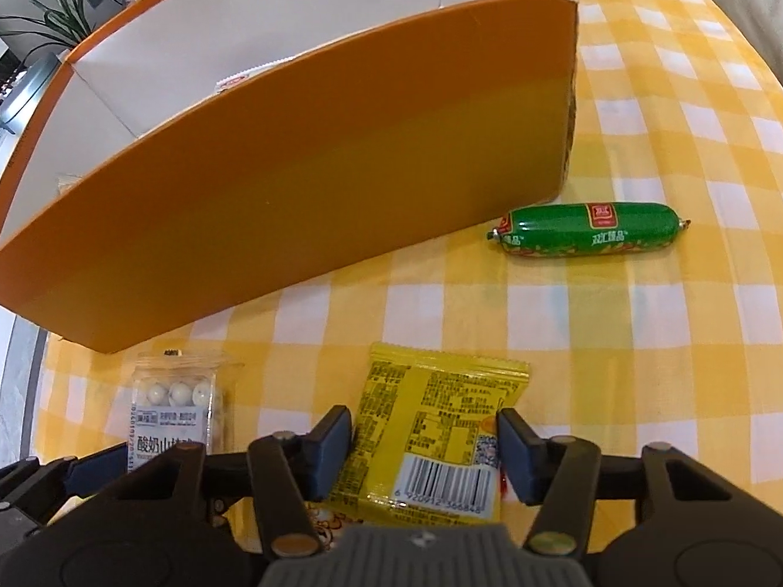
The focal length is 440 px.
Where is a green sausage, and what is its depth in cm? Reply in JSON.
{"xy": [586, 227], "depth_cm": 17.8}
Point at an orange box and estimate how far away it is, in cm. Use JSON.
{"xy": [291, 196], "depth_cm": 15.9}
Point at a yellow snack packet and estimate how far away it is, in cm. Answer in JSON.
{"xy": [431, 441], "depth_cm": 13.3}
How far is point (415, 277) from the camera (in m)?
0.21
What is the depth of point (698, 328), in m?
0.17
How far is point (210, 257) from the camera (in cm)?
17.7
